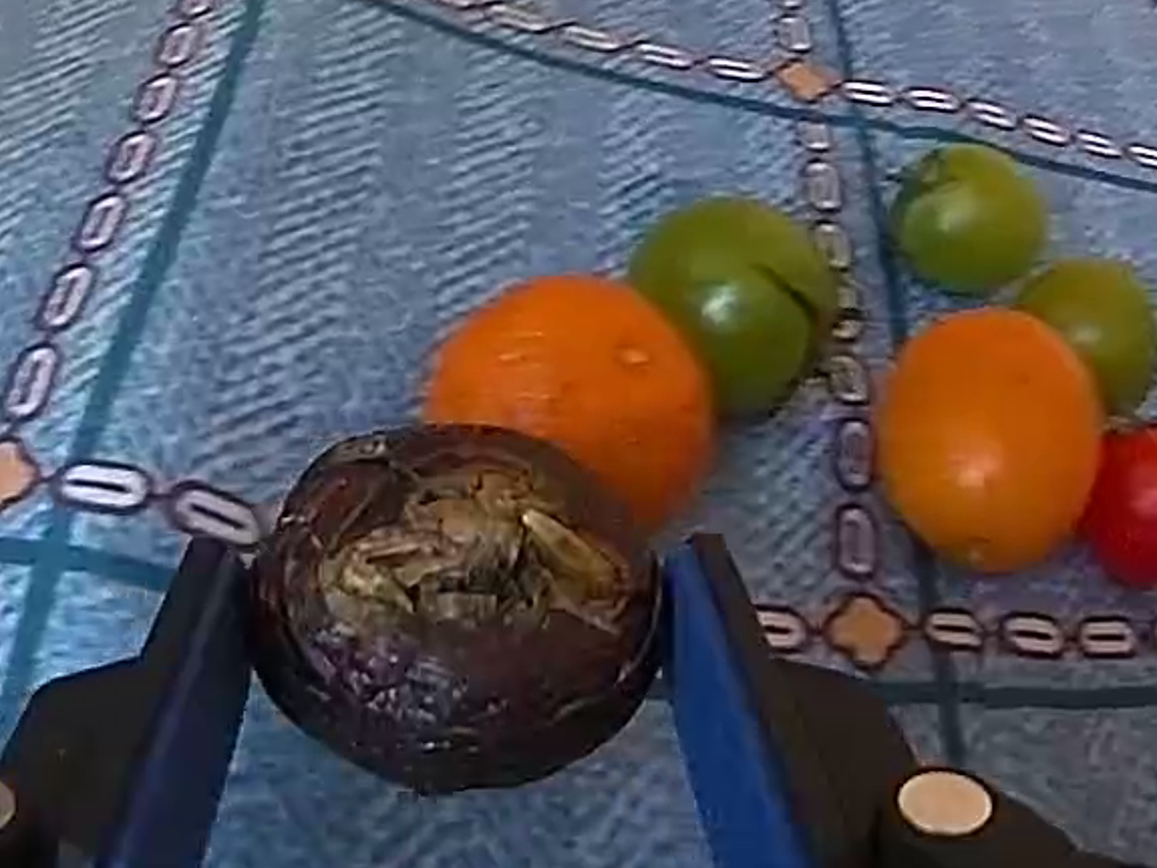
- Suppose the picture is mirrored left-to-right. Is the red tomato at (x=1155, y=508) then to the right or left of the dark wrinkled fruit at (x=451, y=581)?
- left
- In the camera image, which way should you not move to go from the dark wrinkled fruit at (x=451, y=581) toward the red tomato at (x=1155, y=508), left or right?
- left
